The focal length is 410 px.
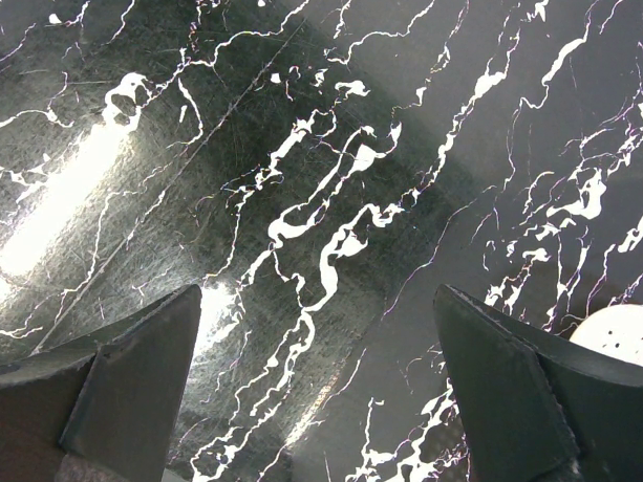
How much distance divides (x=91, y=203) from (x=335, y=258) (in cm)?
16.2

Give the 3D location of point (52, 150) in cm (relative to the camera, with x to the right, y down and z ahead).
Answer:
(-16.6, -5.6, 25.2)

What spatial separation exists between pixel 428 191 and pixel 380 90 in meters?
0.079

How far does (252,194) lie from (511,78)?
21.0 cm

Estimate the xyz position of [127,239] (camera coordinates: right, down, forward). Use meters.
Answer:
(-0.125, -0.001, 0.264)

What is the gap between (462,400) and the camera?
12.2 cm

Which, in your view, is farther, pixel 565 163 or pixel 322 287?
pixel 565 163

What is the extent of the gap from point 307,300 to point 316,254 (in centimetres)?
3.3

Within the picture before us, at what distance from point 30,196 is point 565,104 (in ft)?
1.252

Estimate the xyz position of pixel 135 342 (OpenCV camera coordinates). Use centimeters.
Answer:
(-4.4, 2.4, 9.7)

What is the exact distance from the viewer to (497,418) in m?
0.097

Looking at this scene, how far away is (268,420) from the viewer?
0.290m

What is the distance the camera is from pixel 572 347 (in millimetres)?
88

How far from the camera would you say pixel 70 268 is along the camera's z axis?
25.9 centimetres

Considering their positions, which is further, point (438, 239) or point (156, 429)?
point (438, 239)

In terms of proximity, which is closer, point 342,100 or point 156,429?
point 156,429

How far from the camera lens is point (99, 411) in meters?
0.081

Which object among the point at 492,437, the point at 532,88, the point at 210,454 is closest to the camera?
the point at 492,437

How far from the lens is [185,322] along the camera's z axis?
0.131 m

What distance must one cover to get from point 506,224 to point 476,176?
4.4cm

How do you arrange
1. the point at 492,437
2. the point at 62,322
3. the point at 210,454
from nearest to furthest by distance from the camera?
the point at 492,437, the point at 62,322, the point at 210,454

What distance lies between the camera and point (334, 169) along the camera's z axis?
285 millimetres

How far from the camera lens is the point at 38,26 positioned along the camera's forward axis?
24.5cm
